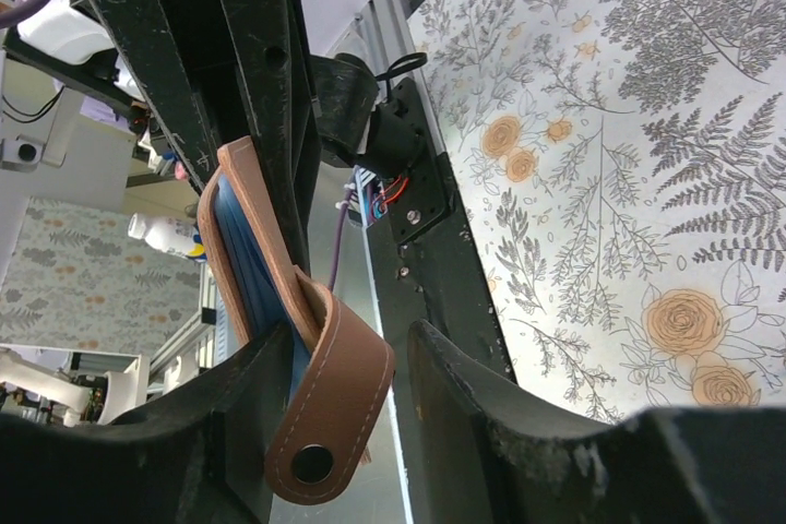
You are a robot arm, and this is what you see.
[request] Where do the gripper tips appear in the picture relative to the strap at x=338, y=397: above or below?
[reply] Above.
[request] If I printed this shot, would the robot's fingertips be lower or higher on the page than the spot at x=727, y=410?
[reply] Higher.
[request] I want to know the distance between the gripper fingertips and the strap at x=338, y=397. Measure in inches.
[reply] 1.5in.
